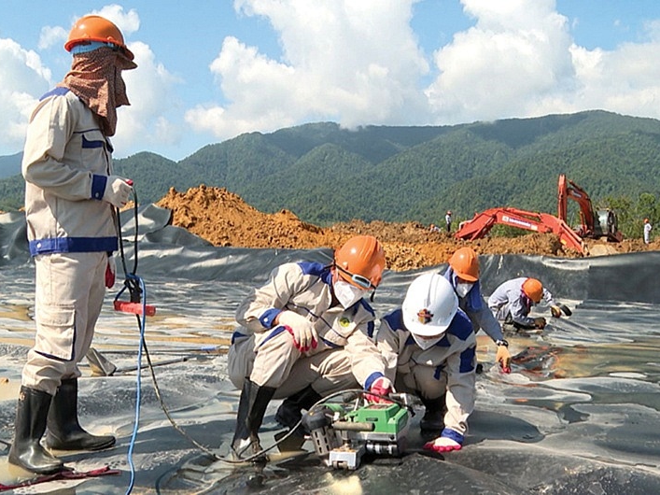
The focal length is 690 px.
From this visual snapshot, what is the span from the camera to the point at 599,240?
19686mm

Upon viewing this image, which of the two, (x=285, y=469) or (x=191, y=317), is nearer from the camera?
(x=285, y=469)

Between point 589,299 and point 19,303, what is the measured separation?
25.7 ft

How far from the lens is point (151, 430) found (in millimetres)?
3244

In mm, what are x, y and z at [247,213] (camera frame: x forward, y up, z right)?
(17077, 843, -2037)

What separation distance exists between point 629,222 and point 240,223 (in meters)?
49.4

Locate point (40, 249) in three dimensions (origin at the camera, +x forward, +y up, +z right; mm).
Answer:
(2698, -9, -1145)

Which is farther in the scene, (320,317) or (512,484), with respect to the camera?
(320,317)

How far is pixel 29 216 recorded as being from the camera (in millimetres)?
2748

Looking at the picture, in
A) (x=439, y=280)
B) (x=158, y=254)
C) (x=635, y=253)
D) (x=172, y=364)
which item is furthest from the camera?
(x=158, y=254)

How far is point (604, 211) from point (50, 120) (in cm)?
1912

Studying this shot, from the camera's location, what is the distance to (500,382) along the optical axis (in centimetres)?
471

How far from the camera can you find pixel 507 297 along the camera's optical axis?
7.21 metres

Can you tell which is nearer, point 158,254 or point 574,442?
point 574,442

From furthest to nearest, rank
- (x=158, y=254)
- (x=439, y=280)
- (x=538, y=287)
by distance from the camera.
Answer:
(x=158, y=254)
(x=538, y=287)
(x=439, y=280)

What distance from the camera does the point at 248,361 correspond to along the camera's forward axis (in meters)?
3.08

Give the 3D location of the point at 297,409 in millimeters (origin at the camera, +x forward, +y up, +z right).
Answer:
(3453, -810, -164)

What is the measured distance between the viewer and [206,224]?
15.2 meters

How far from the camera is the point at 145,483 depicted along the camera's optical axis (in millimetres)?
2585

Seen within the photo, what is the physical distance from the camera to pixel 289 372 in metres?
3.12

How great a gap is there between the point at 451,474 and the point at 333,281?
3.44ft

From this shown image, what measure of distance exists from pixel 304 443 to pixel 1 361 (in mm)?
2452

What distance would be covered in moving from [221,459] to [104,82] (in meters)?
1.63
